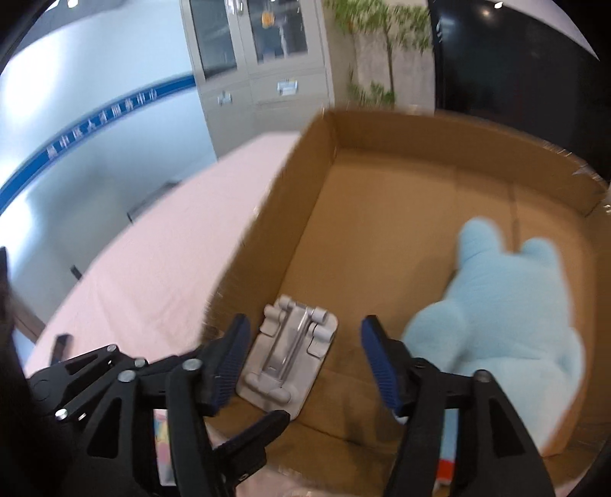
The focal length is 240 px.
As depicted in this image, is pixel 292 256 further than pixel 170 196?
No

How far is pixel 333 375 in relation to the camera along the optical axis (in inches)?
7.13

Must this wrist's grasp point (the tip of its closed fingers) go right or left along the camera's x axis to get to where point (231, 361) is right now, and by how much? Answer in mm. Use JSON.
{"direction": "left", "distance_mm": 30}

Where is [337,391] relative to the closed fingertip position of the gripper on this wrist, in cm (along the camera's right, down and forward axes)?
(2.7, 8.1, 4.4)

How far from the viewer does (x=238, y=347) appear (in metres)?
0.10

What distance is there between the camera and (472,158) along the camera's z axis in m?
0.23

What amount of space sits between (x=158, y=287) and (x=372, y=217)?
325mm

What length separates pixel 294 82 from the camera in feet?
2.71

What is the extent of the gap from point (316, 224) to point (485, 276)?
0.18 metres

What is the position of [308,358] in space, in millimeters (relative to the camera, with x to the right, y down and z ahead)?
(4, 88, 182)

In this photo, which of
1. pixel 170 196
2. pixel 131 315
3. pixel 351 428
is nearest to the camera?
pixel 351 428

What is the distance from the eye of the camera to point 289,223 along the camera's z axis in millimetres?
219

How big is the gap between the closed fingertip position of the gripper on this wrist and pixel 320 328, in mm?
64

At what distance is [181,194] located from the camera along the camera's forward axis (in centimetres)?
56.0

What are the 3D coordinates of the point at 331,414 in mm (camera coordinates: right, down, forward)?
(23, 136, 163)

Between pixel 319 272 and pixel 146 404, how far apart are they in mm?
193

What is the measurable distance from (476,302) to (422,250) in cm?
10.4

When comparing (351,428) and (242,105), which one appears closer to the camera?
(351,428)

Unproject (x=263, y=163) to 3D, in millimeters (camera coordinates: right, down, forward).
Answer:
(-111, -245, 611)

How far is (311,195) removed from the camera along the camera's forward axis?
0.25 m

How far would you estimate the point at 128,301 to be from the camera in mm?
302

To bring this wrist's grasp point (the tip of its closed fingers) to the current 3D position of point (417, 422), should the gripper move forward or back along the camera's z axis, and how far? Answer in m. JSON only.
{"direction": "back", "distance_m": 0.082}

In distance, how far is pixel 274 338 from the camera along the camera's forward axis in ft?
0.63

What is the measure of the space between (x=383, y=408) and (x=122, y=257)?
52.8cm

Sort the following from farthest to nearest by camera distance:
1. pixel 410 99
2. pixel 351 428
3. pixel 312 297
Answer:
pixel 410 99 > pixel 312 297 > pixel 351 428

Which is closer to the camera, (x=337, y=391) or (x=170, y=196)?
(x=337, y=391)

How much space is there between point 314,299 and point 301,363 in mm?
64
